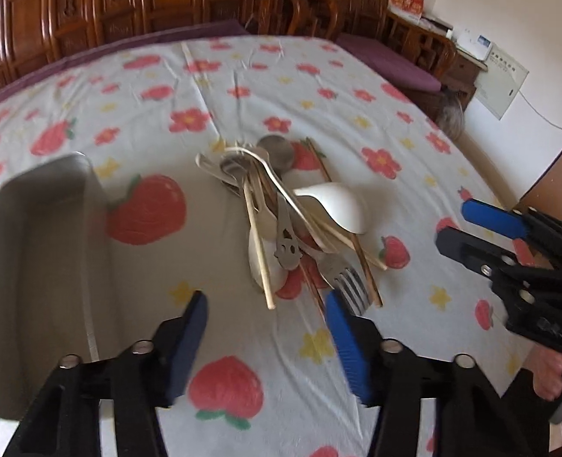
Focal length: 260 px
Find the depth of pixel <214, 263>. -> 20 centimetres
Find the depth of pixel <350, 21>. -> 105 centimetres
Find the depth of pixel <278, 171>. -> 26 centimetres
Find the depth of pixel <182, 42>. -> 45 centimetres
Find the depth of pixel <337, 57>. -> 51 centimetres
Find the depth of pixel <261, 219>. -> 21 centimetres
